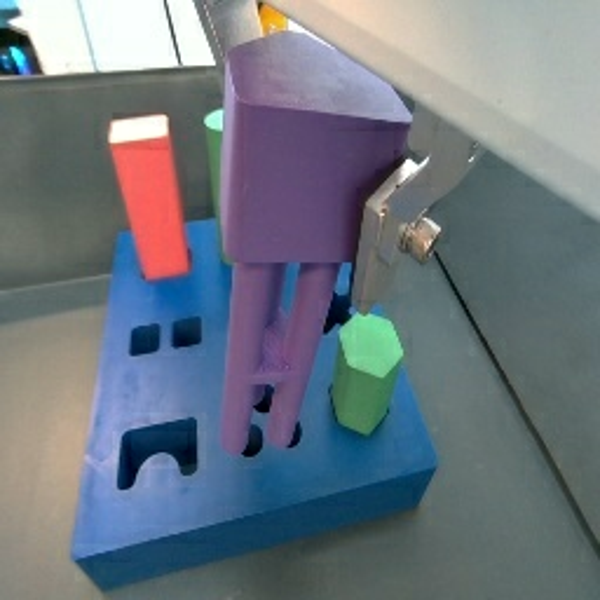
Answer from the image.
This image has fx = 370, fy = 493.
Work out how far the spot at pixel [179, 423] is from the camera's viewpoint. Use millimeters. 256 mm
Of the spot at pixel [455, 350] and the spot at pixel [308, 144], which sits deeper in the scene? The spot at pixel [455, 350]
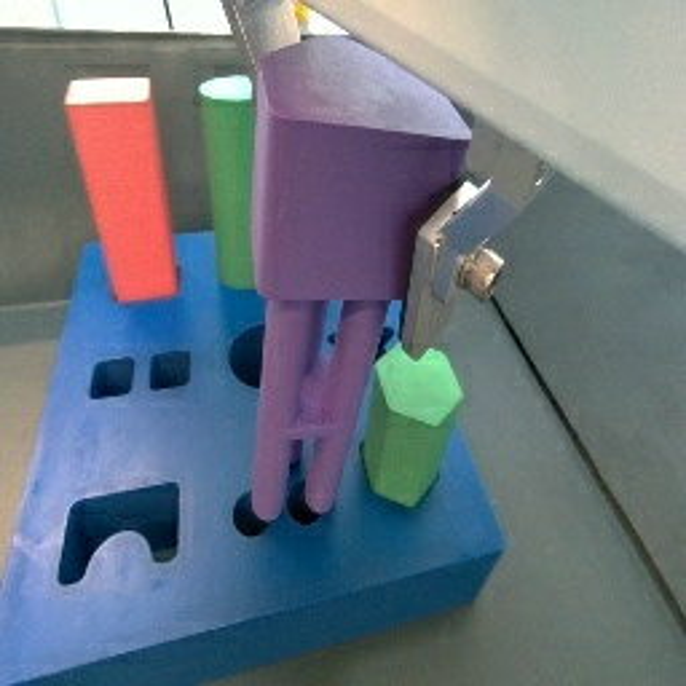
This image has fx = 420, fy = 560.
Work out how far the spot at pixel [376, 614] is from the camera's viewpoint. Use millimeters. 212 mm
Of the spot at pixel [673, 325] and the spot at pixel [333, 438], which sits deeper in the scene? The spot at pixel [673, 325]
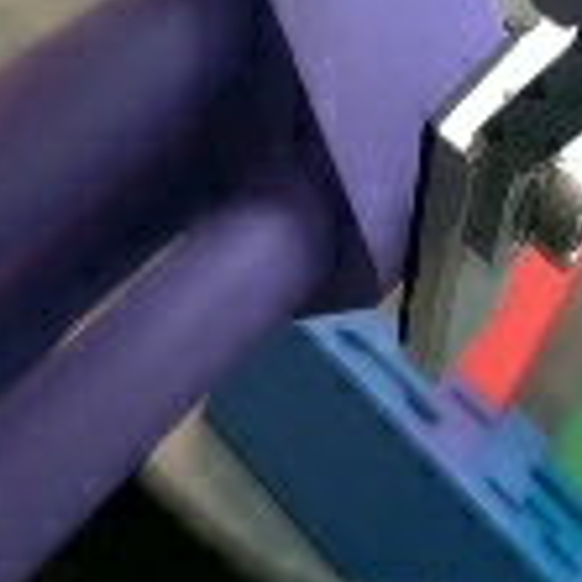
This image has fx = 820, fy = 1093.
Work out how far the spot at pixel [212, 280] is from the camera's viewpoint. Use millimeters. 105 mm
